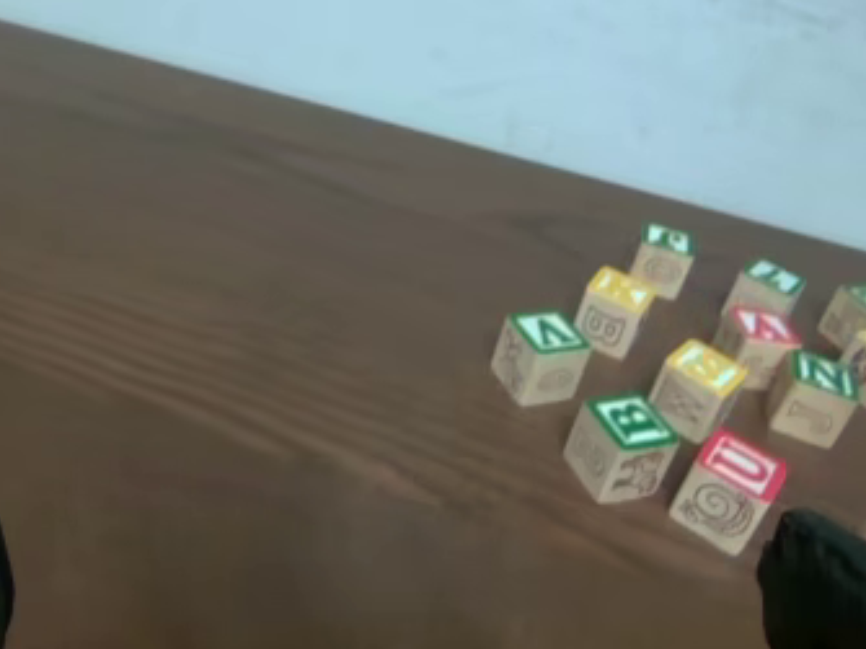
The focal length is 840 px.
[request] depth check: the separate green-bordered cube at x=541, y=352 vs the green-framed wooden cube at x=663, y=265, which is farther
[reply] the green-framed wooden cube
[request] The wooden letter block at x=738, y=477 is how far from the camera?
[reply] approx. 32 cm
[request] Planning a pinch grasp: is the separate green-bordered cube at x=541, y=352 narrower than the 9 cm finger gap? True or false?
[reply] true
